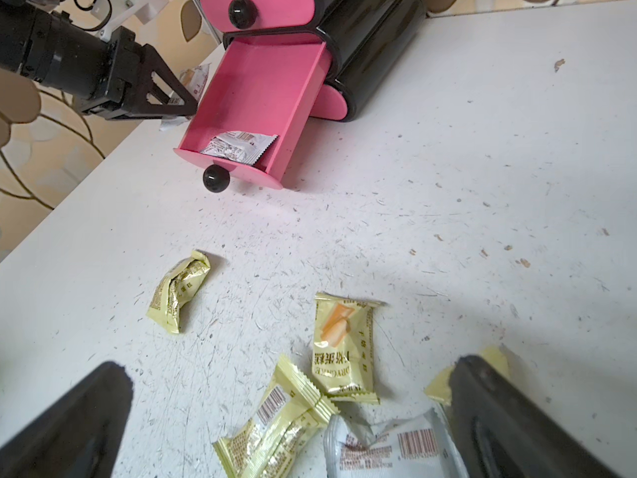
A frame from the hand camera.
Robot, how far are your fingertips from the yellow packet at (181, 283)? Answer in cm.
27 cm
how much to nudge the hand left or right for the white packet at (400, 457)
Answer in cm.
7 cm to the right
Robot, how far forward along the approach axis is the white packet at (400, 457) from your fingertips? Answer in cm.
5 cm
